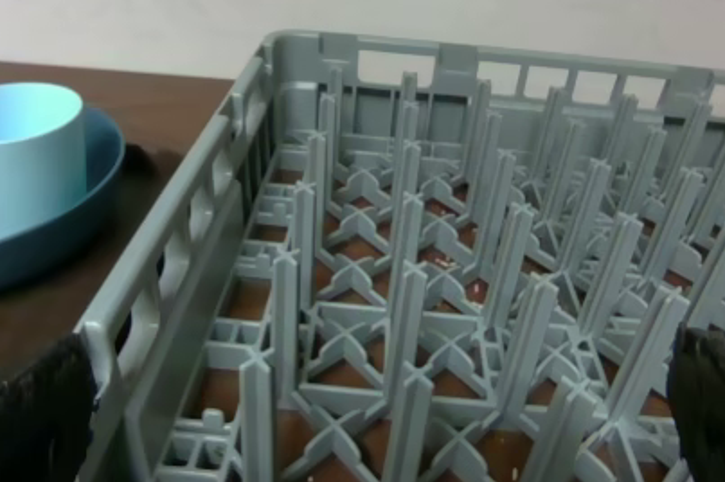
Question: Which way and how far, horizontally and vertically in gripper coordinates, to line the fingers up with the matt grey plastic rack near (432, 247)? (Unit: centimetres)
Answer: It's 4 cm to the right and 13 cm down in the gripper's frame.

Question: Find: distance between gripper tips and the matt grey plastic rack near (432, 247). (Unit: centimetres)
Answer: 29 cm from the fingertips.

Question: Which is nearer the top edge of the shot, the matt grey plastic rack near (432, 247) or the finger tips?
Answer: The matt grey plastic rack near (432, 247) is closer to the top edge than the finger tips.

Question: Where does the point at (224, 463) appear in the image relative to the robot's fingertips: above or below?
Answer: In the image, the point at (224, 463) is below the robot's fingertips.

